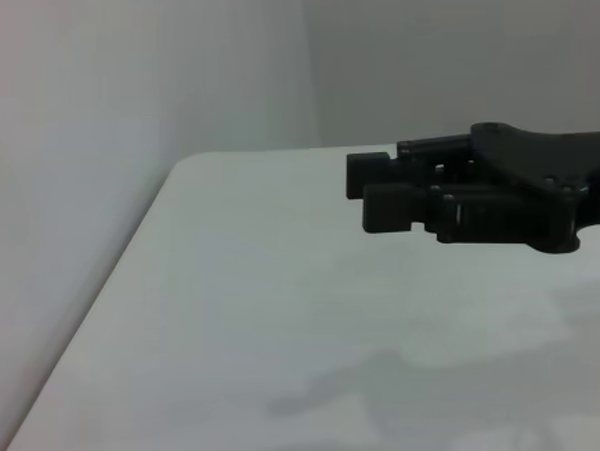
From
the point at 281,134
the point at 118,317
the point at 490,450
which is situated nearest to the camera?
the point at 490,450

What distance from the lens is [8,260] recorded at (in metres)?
0.464

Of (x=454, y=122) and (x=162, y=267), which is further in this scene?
(x=454, y=122)

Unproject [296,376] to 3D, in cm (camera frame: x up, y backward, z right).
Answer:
(-8.2, -45.1, -0.2)

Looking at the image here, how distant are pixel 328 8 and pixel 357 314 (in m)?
0.623

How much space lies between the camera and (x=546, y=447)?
0.392 metres

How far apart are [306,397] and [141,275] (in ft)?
0.532

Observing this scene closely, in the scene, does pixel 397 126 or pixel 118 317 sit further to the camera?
pixel 397 126

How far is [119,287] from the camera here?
53.9 centimetres

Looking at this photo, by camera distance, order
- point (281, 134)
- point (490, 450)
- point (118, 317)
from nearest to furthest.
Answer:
point (490, 450) → point (118, 317) → point (281, 134)

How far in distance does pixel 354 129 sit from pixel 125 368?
2.277 ft

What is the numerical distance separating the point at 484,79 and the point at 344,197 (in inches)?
20.34

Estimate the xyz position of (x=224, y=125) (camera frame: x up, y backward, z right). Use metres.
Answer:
(0.094, -0.790, -0.070)

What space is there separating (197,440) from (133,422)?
39 mm

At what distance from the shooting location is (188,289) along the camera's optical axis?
527mm

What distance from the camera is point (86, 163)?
21.45 inches

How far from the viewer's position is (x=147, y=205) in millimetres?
632

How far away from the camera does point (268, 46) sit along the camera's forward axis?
915 millimetres

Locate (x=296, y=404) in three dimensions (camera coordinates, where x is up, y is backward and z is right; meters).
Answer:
(-0.093, -0.434, -0.002)

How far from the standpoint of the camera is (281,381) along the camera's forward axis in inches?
17.72

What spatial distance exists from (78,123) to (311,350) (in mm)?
208

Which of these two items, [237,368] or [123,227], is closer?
[237,368]

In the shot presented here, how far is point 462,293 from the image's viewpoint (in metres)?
0.490
